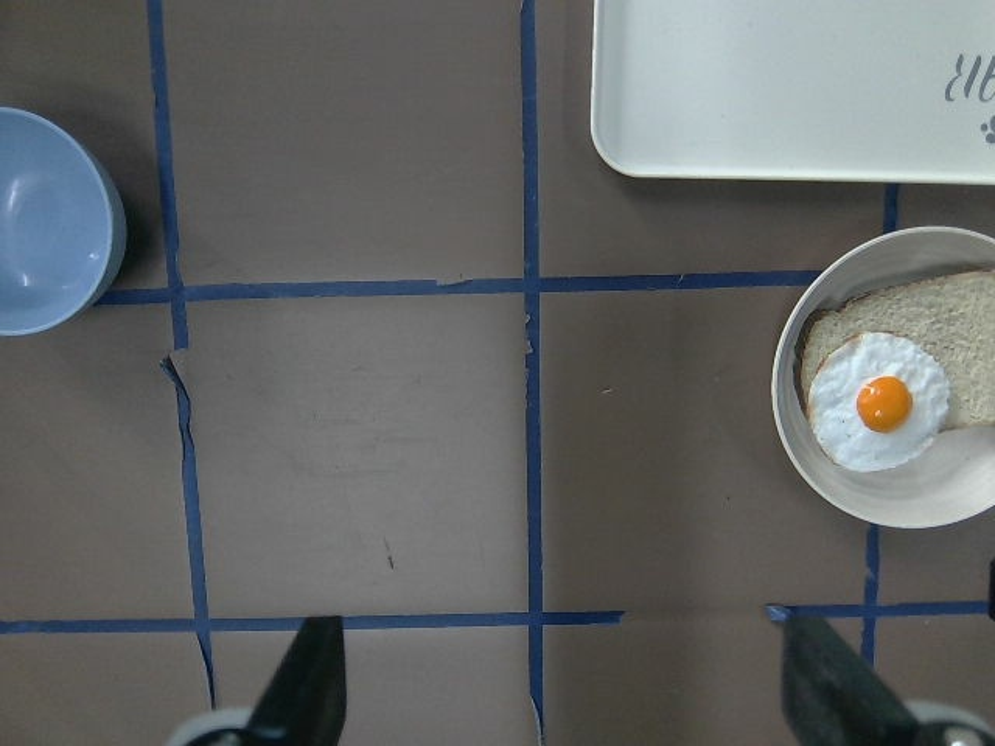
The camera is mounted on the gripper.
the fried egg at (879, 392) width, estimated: 8.9cm.
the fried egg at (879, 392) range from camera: 46.3cm.
